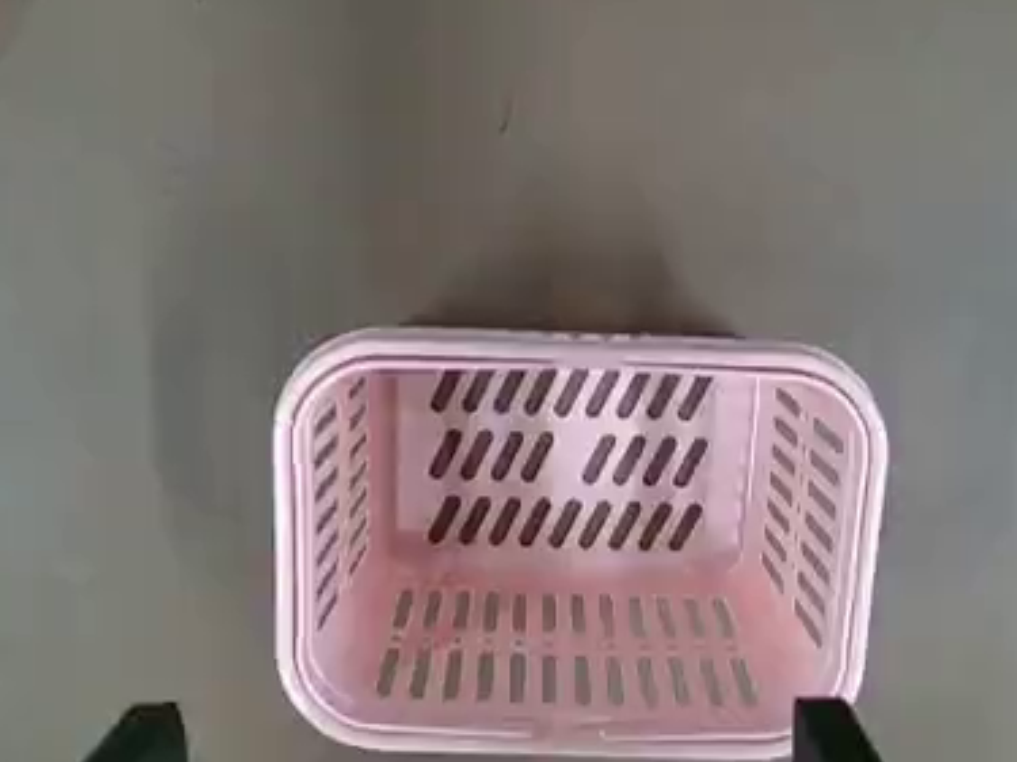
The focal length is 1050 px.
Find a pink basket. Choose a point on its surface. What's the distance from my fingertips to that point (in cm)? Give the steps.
Where the fingertips would meet: pixel (499, 706), depth ~ 15.6 cm
Pink basket: pixel (557, 543), depth ~ 63.8 cm
Ahead = object depth - fingertip depth = 63.8 - 15.6 = 48.2 cm
Right of the fingertips ~ 0.9 cm
Down from the fingertips ~ 7.0 cm
Total distance = sqrt(ahead**2 + right**2 + down**2) = sqrt(48.2**2 + 0.9**2 + 7.0**2) = 48.7 cm
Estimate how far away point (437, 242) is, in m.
0.602
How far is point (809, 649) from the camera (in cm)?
52.8
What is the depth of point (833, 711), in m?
0.131
